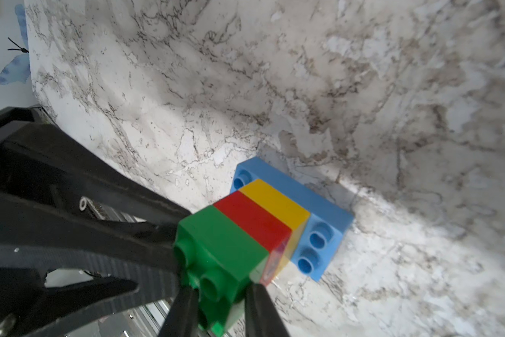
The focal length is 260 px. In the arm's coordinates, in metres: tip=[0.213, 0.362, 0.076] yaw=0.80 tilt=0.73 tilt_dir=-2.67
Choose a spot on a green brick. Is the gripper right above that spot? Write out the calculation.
Green brick: at (222, 258)
Where the gripper would land: (217, 302)
Error right in the picture ≈ 0.002 m
Error up in the picture ≈ 0.017 m
Picture right, in the arm's axes = (cos(yaw), sin(yaw)) = (cos(0.80), sin(0.80)) = (0.697, 0.717)
Picture up, in the arm's axes = (-sin(yaw), cos(yaw)) = (-0.717, 0.697)
Move = error right × picture right + error up × picture up = 0.002 × (0.697, 0.717) + 0.017 × (-0.717, 0.697) = (-0.011, 0.013) m
New position = tip + move = (0.213, 0.362) + (-0.011, 0.013) = (0.202, 0.375) m
Distance to move = √((-0.011)² + 0.013²) = 0.017 m
Lined up (within 0.02 m)? 0.017 < 0.02, so yes
